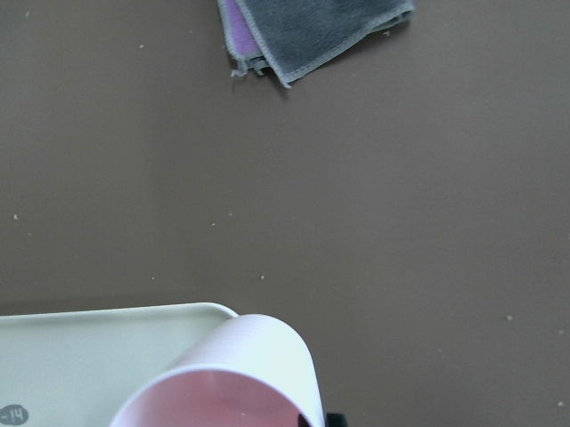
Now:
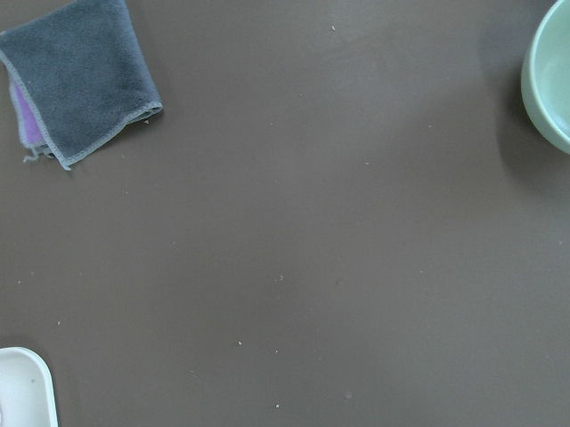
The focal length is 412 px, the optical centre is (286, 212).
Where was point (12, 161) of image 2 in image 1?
[211, 79]
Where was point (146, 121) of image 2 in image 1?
[387, 32]
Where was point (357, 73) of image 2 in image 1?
out of view
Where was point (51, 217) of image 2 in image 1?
[257, 147]
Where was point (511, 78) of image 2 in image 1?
out of view
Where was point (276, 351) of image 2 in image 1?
[556, 330]
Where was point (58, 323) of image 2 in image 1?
[260, 277]
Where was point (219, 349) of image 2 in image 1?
[476, 322]
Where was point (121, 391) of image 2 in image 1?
[339, 368]
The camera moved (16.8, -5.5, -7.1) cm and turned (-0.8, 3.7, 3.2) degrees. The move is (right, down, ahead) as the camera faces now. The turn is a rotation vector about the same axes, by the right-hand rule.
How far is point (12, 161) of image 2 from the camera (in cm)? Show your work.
In image 1: (211, 79)
Lens distortion: small
With the camera's turn undone = (211, 79) rotated by (0.8, -3.7, -3.2) degrees = (175, 76)
Parallax in x = 175 - 12 = 163 px
Pixels from centre = 175 - 286 = -111 px
Depth = (focal length × move right - pixels from centre × move ahead) / parallax = (412 × 16.8 - (-111) × (-7.1)) / 163 = (6921.6 - 788.1) / 163 = 6133.5 / 163 = 37.6 cm
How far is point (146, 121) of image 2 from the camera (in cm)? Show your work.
In image 1: (387, 32)
Lens distortion: small
With the camera's turn undone = (387, 32) rotated by (0.8, -3.7, -3.2) degrees = (350, 23)
Parallax in x = 350 - 146 = 204 px
Pixels from centre = 350 - 286 = 64 px
Depth = (focal length × move right - pixels from centre × move ahead) / parallax = (412 × 16.8 - 64 × (-7.1)) / 204 = (6921.6 - (-454.4)) / 204 = 7376 / 204 = 36.2 cm
